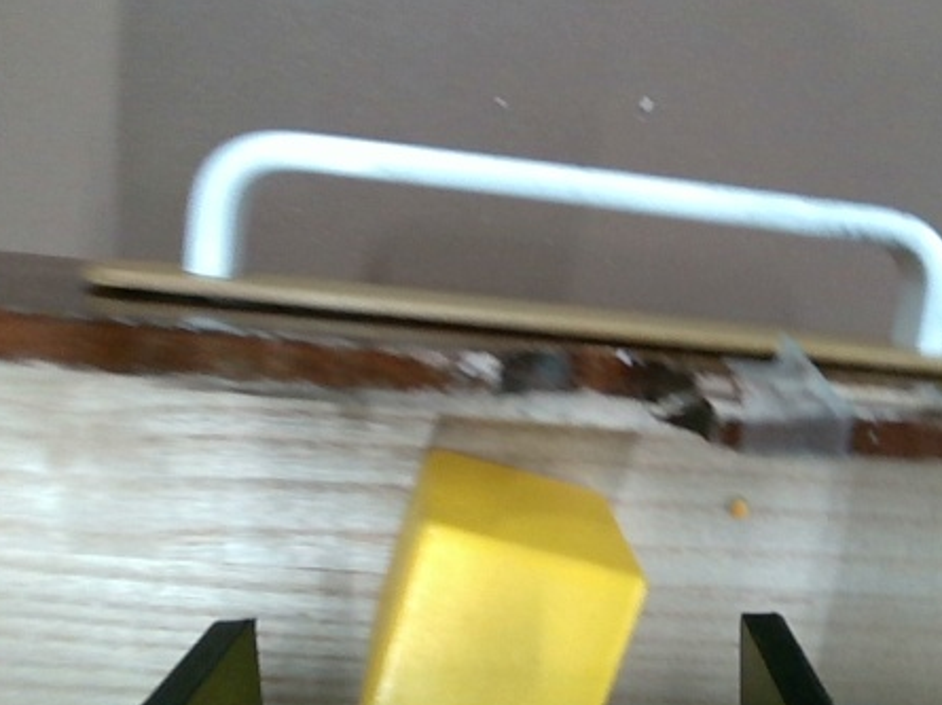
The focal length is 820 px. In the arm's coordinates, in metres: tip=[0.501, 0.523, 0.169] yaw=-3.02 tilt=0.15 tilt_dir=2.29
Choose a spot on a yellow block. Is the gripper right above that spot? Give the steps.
Yellow block: at (517, 585)
Going straight down, the gripper lands at: (498, 620)
Gap right in the picture: about 0.004 m
Gap up in the picture: about 0.007 m
Picture right, in the arm's axes = (cos(yaw), sin(yaw)) = (cos(-3.02), sin(-3.02)) = (-0.993, -0.121)
Picture up, in the arm's axes = (-sin(yaw), cos(yaw)) = (0.121, -0.993)
Move = gap right * picture right + gap up * picture up = 0.004 * (-0.993, -0.121) + 0.007 * (0.121, -0.993) = (-0.003, -0.007) m
Target = tip + move = (0.501, 0.523) + (-0.003, -0.007) = (0.498, 0.516) m
Length of the move = sqrt((-0.003)^2 + (-0.007)^2) = 0.008 m
Lined up (within 0.02 m)? 0.008 < 0.02, so yes
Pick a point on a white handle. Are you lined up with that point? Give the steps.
White handle: at (926, 308)
Going straight down, the gripper lands at: (498, 620)
Gap right in the picture: about 0.099 m
Gap up in the picture: about 0.057 m
Picture right, in the arm's axes = (cos(yaw), sin(yaw)) = (cos(-3.02), sin(-3.02)) = (-0.993, -0.121)
Picture up, in the arm's axes = (-sin(yaw), cos(yaw)) = (0.121, -0.993)
Move = gap right * picture right + gap up * picture up = 0.099 * (-0.993, -0.121) + 0.057 * (0.121, -0.993) = (-0.091, -0.069) m
Target = tip + move = (0.501, 0.523) + (-0.091, -0.069) = (0.410, 0.454) m
Length of the move = sqrt((-0.091)^2 + (-0.069)^2) = 0.114 m
Lined up (within 0.02 m)? 0.114 >= 0.02, so no
